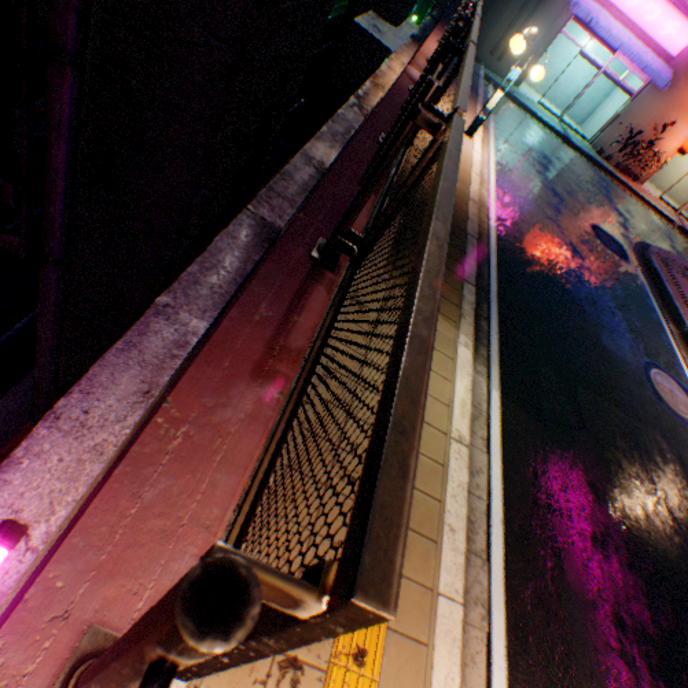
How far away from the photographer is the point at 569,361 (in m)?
6.71

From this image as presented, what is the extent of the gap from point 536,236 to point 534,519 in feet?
22.5

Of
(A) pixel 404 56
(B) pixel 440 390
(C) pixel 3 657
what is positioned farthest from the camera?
(A) pixel 404 56

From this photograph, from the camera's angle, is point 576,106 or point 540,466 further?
point 576,106

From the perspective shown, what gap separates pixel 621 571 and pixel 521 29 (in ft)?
65.2

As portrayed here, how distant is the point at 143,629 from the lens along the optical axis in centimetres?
57

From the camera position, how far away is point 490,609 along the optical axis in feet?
11.6

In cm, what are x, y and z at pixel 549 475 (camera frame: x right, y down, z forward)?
(231, 147, 488)

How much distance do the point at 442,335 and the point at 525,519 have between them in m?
2.08

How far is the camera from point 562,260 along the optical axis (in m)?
9.31

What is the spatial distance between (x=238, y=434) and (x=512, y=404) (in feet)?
13.7

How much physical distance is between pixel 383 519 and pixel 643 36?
77.7ft

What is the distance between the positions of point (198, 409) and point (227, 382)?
8.2 inches

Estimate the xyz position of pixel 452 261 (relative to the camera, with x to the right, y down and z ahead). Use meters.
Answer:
(1.58, -1.20, 6.29)

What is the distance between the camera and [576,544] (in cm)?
444

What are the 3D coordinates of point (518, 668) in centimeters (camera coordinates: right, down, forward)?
(134, 247, 337)

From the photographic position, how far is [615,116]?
18.7 metres

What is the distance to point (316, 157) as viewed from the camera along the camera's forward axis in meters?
5.61

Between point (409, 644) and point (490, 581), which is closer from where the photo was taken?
point (409, 644)

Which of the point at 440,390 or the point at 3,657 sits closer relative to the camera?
the point at 3,657

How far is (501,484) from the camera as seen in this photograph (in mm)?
4436

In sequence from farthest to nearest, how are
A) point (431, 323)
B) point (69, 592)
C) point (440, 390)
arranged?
1. point (440, 390)
2. point (69, 592)
3. point (431, 323)

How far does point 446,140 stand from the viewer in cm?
199
